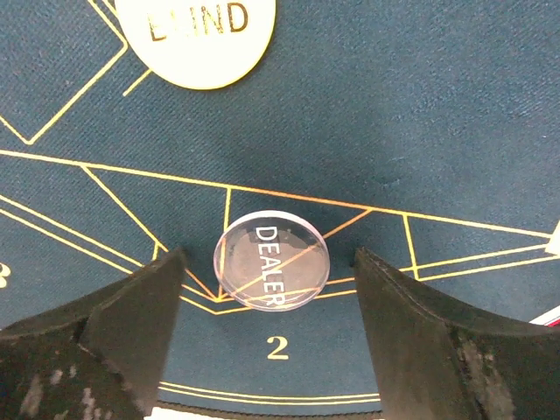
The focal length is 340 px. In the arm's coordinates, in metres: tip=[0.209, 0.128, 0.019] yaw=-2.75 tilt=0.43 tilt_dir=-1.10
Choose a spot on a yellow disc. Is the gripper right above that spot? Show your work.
Yellow disc: pixel (199, 44)
Where the gripper would land: (269, 257)
Offset right in the picture ~ -0.020 m
Offset up in the picture ~ 0.084 m
Picture right, in the arm's axes = (cos(yaw), sin(yaw)) = (cos(-2.75), sin(-2.75)) = (-0.924, -0.382)
Picture up, in the arm's axes = (-sin(yaw), cos(yaw)) = (0.382, -0.924)
Move = offset right * picture right + offset up * picture up = -0.020 * (-0.924, -0.382) + 0.084 * (0.382, -0.924) = (0.051, -0.070) m
Goal = tip + move = (0.209, 0.128) + (0.051, -0.070) = (0.260, 0.058) m
Distance to move = sqrt(0.051**2 + (-0.070)**2) = 0.087 m
Lined up (within 0.02 m)? 0.087 >= 0.02, so no
